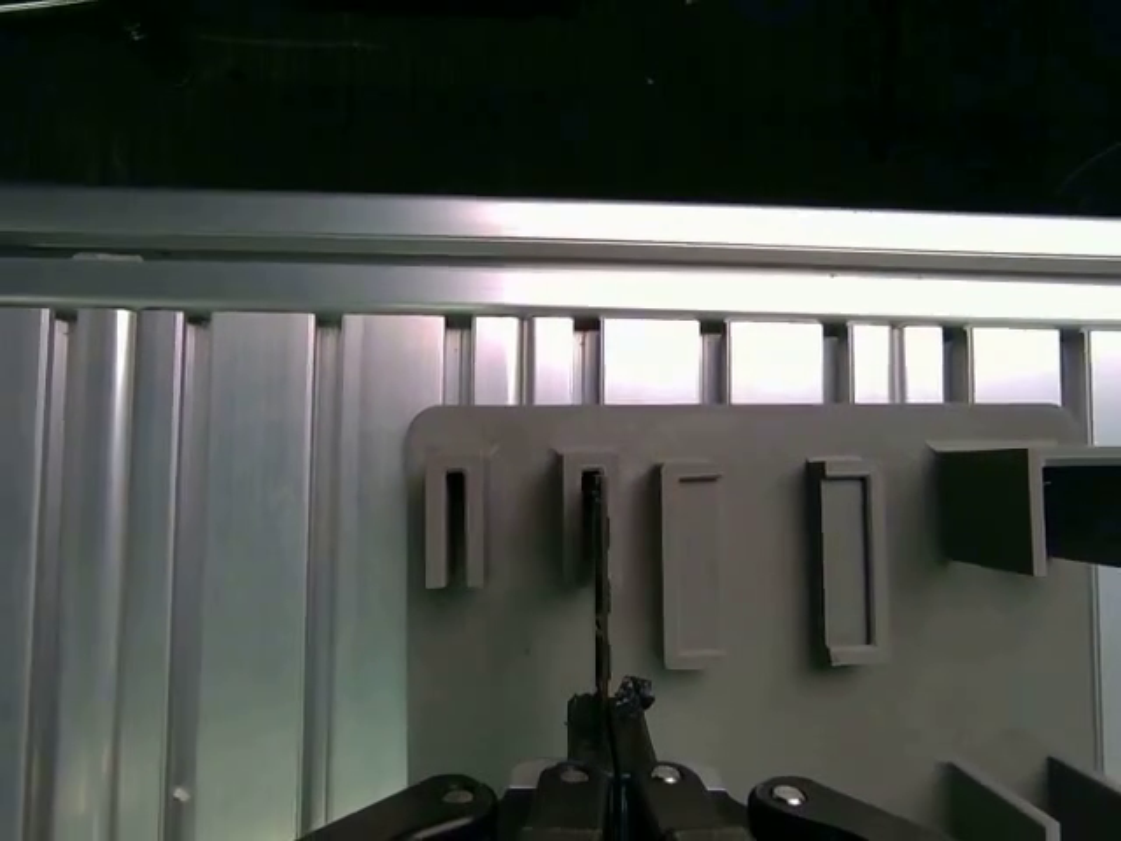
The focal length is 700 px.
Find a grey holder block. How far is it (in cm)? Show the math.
Pixel: (846, 486)
Opposite edges: (844, 457), (853, 664)
Apparent span = sqrt((853 - 844)^2 + (664 - 457)^2) = 207 px
True span ≈ 5.9 cm
Depth = focal length * true span / apparent span = 700 * 5.9 / 207 = 20.0 cm
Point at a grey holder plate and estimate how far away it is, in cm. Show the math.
Pixel: (811, 640)
Opposite edges: (409, 617), (1092, 614)
Apparent span = sqrt((1092 - 409)^2 + (617 - 614)^2) = 683 px
True span ≈ 21.1 cm
Depth = focal length * true span / apparent span = 700 * 21.1 / 683 = 21.6 cm
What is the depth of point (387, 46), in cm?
100.6
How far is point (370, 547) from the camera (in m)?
0.207
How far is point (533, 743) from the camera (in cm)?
20.3
